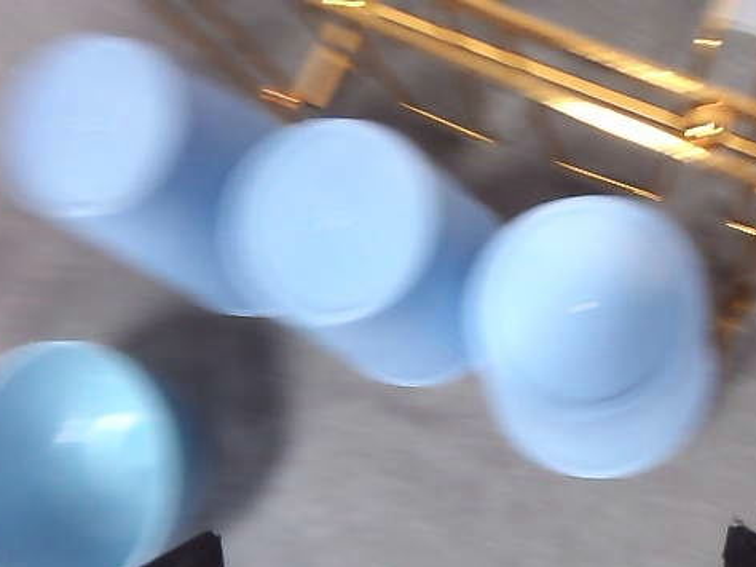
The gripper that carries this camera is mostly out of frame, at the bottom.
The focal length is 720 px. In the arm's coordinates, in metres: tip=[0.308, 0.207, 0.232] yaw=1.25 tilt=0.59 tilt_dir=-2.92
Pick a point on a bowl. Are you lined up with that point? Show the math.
Bowl: at (63, 467)
Spot straight below the gripper: (626, 504)
Gap right in the image ~ -0.285 m
Gap up in the image ~ 0.014 m
Image right, in the arm's axes = (cos(yaw), sin(yaw)) = (cos(1.25), sin(1.25)) = (0.315, 0.949)
Image up, in the arm's axes = (-sin(yaw), cos(yaw)) = (-0.949, 0.315)
Move = gap right * image right + gap up * image up = -0.285 * (0.315, 0.949) + 0.014 * (-0.949, 0.315) = (-0.103, -0.266) m
Target = tip + move = (0.308, 0.207) + (-0.103, -0.266) = (0.205, -0.059) m
Length of the move = sqrt((-0.103)**2 + (-0.266)**2) = 0.285 m
Lined up (within 0.02 m)? 0.285 >= 0.02, so no
